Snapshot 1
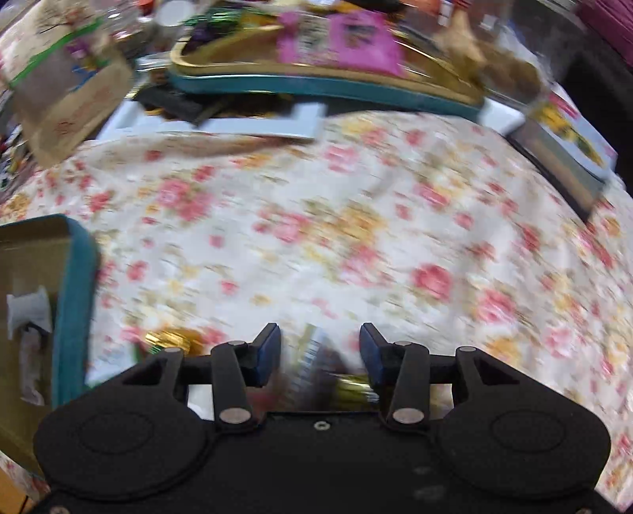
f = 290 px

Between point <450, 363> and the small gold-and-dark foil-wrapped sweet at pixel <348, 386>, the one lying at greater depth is the small gold-and-dark foil-wrapped sweet at pixel <348, 386>.
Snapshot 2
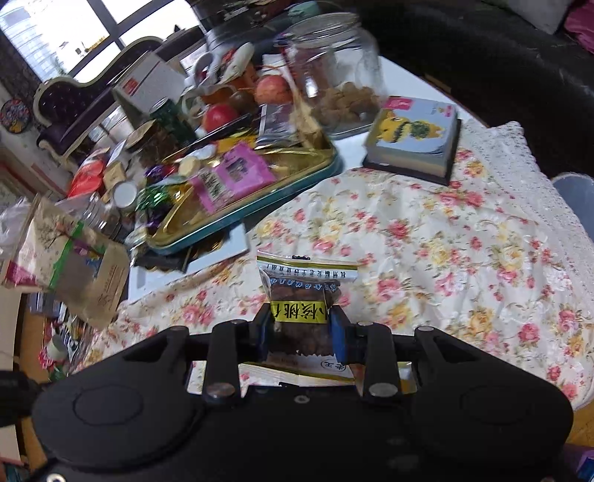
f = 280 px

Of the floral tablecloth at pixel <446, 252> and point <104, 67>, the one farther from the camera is point <104, 67>.
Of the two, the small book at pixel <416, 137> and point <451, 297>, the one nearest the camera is point <451, 297>.
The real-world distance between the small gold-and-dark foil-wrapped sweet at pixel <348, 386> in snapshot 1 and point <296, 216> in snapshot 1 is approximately 10.9 centimetres.
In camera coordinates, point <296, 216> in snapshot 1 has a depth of 19.0 centimetres.
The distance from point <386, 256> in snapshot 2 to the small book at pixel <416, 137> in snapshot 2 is 16.1 centimetres.
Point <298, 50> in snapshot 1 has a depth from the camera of 19.7 centimetres.
